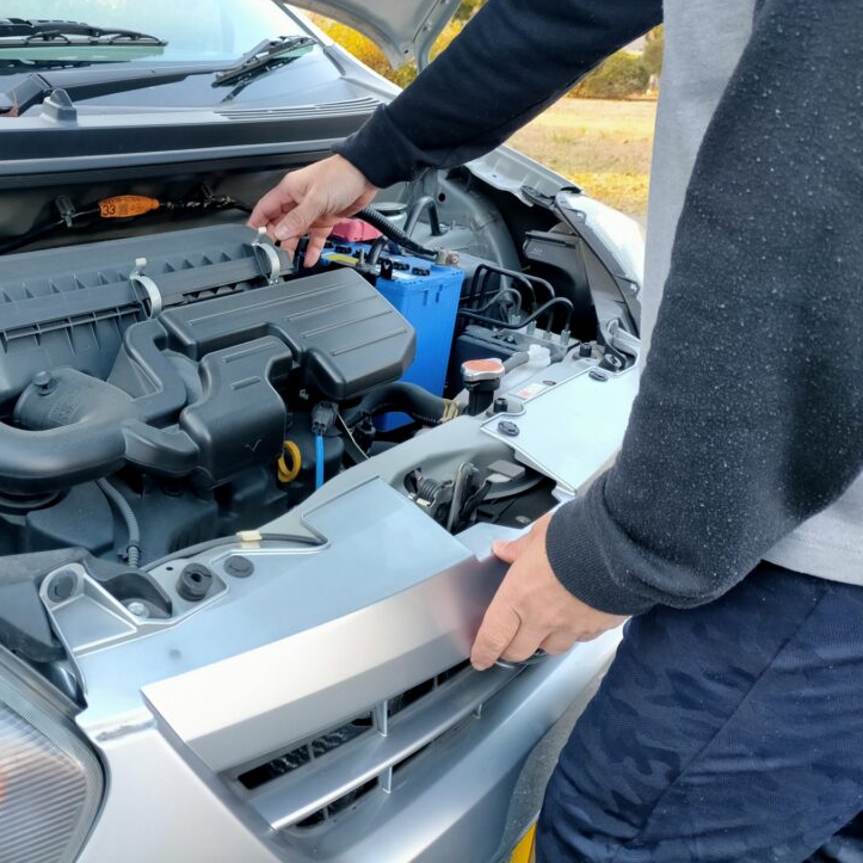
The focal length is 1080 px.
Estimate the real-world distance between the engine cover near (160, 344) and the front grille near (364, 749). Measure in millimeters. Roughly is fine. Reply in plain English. The front grille near (364, 749) lies at a distance from the engine cover near (160, 344) of about 398 millimetres.
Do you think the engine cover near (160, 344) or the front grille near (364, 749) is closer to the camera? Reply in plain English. Measured from the camera, the closer of the engine cover near (160, 344) and the front grille near (364, 749) is the front grille.
